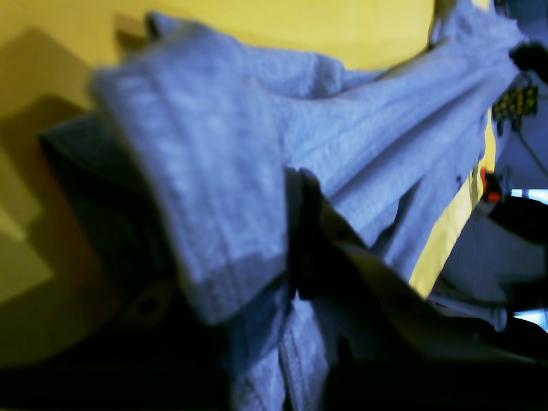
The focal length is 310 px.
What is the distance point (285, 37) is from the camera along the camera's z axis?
16.2 cm

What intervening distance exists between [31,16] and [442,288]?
1748mm

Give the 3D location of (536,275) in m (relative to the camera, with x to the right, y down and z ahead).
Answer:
(1.122, 0.299, 1.303)

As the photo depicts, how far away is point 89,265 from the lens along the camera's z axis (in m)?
0.090

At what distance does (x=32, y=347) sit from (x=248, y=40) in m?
0.141

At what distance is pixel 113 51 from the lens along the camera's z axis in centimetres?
9.8

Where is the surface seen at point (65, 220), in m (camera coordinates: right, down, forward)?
(-0.058, 0.004, 0.086)

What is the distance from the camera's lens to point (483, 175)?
696 millimetres

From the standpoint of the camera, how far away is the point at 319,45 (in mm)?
184

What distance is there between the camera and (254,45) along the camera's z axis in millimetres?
144

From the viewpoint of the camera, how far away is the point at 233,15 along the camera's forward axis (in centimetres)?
13.8

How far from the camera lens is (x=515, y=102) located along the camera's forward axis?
908mm

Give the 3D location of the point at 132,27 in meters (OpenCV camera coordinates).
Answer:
(-0.046, -0.058, 0.102)

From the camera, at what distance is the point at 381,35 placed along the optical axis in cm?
24.2
